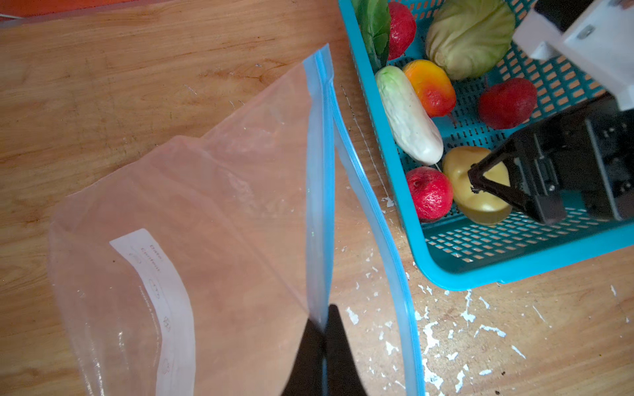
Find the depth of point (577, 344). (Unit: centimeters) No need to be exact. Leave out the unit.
27
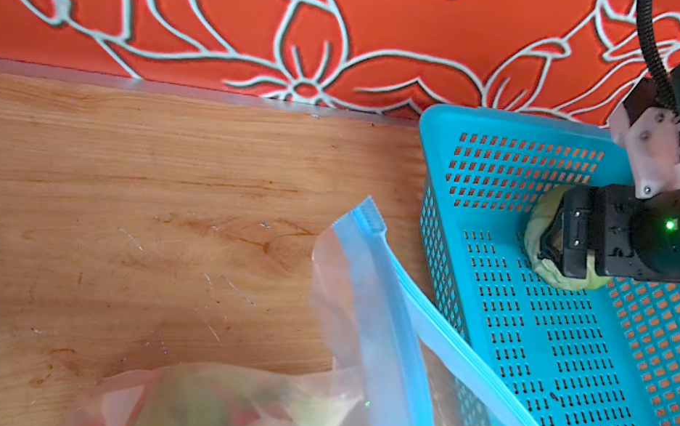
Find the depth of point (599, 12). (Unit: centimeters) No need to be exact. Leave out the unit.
51
